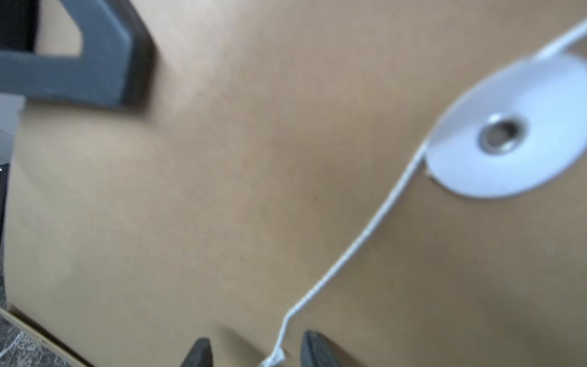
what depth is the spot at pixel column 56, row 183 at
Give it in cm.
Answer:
around 8.8 centimeters
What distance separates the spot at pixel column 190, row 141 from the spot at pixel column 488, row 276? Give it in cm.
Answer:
around 7.4 centimeters
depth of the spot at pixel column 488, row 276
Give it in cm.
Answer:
around 6.1 centimeters
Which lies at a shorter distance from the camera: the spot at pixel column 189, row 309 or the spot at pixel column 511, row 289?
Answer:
the spot at pixel column 511, row 289
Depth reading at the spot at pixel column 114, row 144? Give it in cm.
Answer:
around 7.5 centimeters
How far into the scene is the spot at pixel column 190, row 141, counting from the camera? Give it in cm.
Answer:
around 6.9 centimeters
